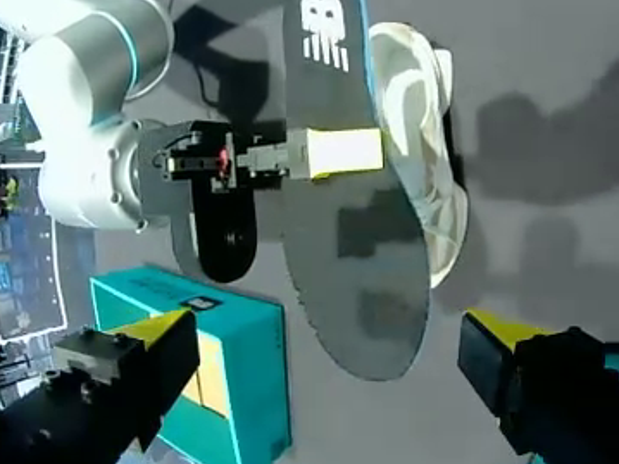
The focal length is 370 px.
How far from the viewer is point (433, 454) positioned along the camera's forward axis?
46.1cm

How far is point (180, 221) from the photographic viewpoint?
23.5 centimetres

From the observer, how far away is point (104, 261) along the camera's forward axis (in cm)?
85.1

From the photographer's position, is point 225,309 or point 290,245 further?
point 225,309

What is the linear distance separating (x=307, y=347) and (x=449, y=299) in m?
0.231

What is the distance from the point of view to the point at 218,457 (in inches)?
21.54

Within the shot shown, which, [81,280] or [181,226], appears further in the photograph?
[81,280]

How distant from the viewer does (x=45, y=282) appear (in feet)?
10.875

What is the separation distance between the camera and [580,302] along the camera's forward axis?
1.107ft

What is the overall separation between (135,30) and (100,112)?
9.1cm

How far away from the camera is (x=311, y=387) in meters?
0.554

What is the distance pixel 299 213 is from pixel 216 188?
5.6 centimetres

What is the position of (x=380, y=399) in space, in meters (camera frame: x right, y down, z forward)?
(0.098, 0.250, 0.493)

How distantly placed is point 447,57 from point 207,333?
0.446 m

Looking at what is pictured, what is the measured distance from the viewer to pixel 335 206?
0.696 feet

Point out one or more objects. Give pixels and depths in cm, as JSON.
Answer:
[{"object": "insole", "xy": [354, 282], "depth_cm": 21.2}]

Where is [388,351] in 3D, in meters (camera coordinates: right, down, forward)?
(0.045, 0.071, 0.205)

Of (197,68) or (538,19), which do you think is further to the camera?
(197,68)
